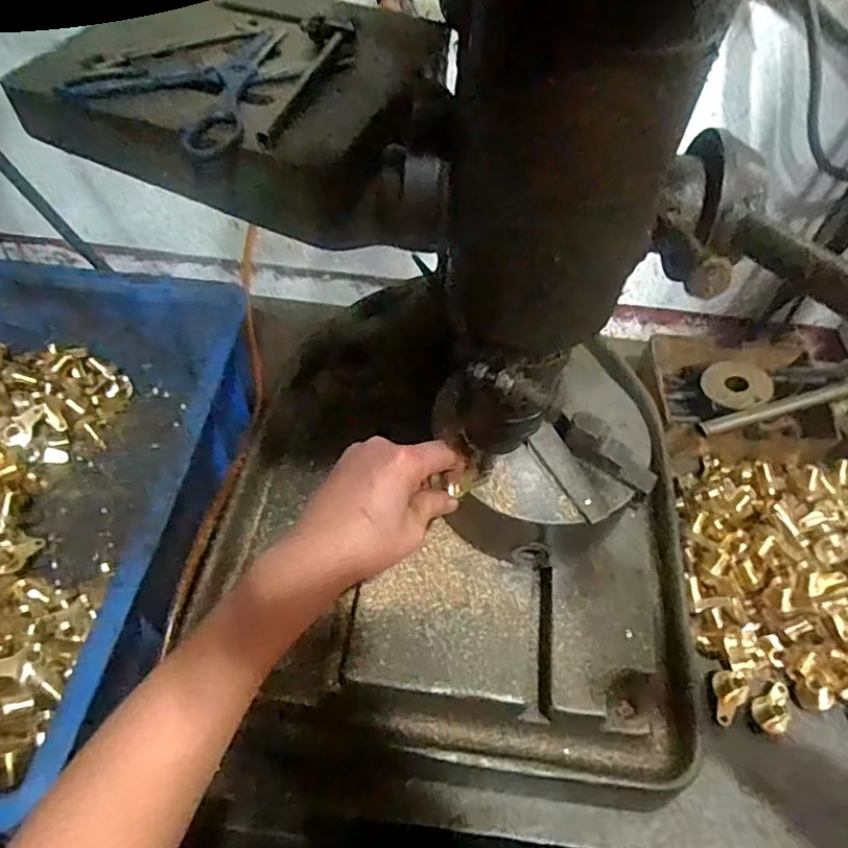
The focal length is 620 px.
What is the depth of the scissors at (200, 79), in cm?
44.4
